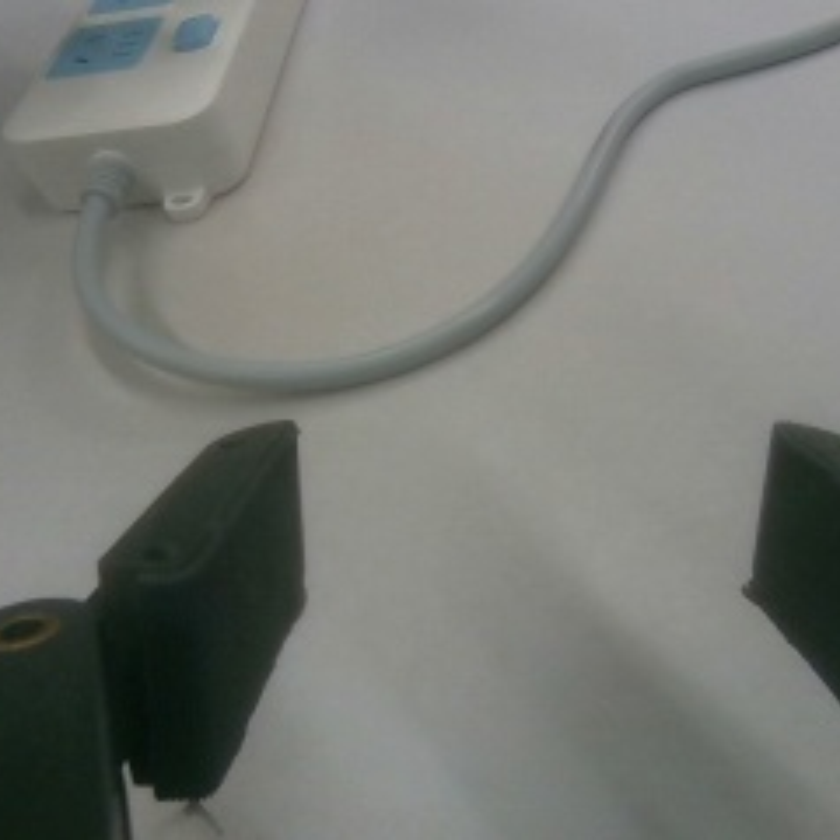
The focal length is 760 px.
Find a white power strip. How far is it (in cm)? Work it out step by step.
Pixel: (152, 89)
Edges: (15, 110), (267, 110)
Apparent size = 267 − 15 = 252 px
Actual size ≈ 7.5 cm
Distance from the camera = focal length × actual size ÷ apparent size = 760 × 7.5 ÷ 252 = 22.6 cm
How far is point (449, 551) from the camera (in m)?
0.158
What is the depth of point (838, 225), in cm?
19.5
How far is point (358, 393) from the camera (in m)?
0.185
